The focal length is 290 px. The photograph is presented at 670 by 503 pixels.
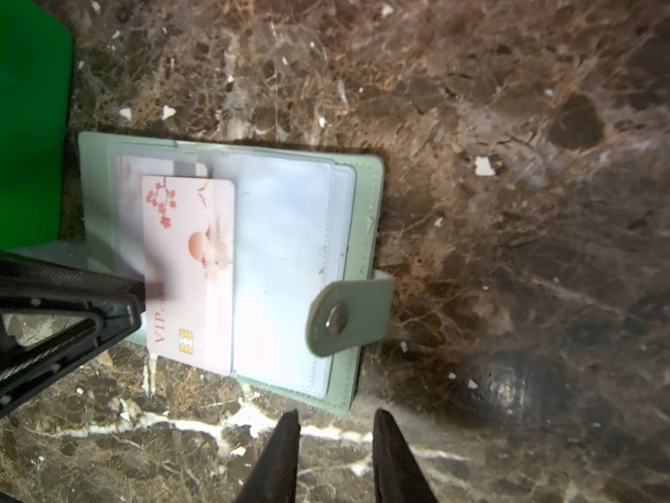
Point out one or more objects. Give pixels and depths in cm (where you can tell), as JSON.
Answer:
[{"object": "clear sleeve", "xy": [281, 263]}, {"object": "tabletop", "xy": [548, 172], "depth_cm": 10.3}, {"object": "green tray", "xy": [14, 128], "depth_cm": 14.3}, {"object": "snap strap", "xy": [347, 315], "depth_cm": 8.7}]

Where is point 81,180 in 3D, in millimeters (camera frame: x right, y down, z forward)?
(-148, -39, 169)

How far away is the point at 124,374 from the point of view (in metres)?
0.170

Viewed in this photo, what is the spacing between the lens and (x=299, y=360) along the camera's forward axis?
0.419ft

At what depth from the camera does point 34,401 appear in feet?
0.651

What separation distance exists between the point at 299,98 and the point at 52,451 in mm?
276

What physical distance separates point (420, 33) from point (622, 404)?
0.146 m

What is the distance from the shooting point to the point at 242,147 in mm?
130

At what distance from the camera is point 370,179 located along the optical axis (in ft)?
0.373

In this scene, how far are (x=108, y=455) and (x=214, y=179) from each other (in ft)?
0.608

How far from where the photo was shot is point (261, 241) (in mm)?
127

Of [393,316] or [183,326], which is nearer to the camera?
[393,316]

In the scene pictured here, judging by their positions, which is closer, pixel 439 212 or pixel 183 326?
pixel 439 212

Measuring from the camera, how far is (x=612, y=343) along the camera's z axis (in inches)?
3.95

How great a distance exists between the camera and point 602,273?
100mm

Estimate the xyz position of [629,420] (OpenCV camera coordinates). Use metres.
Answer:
(0.104, 0.056, 0.100)

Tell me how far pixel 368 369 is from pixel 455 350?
37mm

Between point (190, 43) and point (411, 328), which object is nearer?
point (411, 328)
